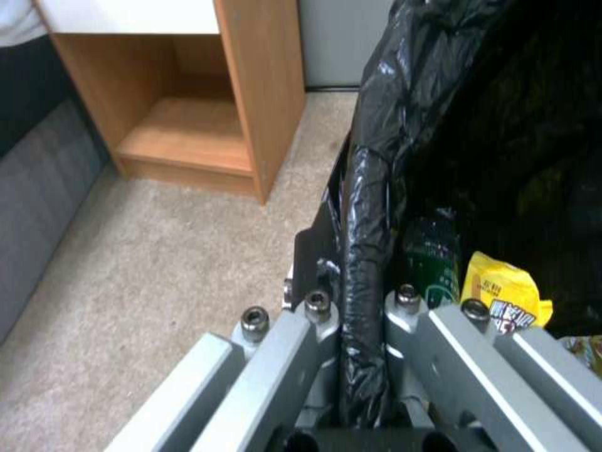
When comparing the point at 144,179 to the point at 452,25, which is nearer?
the point at 452,25

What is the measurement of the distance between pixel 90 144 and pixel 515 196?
31.94 inches

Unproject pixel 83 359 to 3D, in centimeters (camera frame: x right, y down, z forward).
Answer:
(-34.9, 15.7, 48.6)

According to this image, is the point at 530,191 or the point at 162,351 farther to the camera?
the point at 162,351

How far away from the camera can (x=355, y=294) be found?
0.306 ft

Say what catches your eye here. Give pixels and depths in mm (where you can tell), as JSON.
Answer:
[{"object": "wooden nightstand", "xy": [251, 94], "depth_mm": 566}, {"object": "yellow snack wrapper", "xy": [501, 292], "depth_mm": 243}, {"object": "bin", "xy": [377, 157]}, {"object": "green-labelled bottle", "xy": [433, 263]}]

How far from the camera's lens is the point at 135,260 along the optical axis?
0.591 meters

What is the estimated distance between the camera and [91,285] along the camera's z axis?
1.868 feet

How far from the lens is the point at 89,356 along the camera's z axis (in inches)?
19.18

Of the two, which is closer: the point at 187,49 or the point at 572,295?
the point at 572,295

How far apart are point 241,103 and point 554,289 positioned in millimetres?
477

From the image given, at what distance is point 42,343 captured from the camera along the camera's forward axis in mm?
511

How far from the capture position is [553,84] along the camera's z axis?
174mm

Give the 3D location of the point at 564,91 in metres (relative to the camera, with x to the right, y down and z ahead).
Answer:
(0.152, -0.059, 0.175)

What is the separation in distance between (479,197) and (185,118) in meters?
0.687

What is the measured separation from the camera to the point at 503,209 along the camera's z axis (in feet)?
0.750

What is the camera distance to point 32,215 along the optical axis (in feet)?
1.847

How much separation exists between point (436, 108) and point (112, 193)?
78.2 centimetres
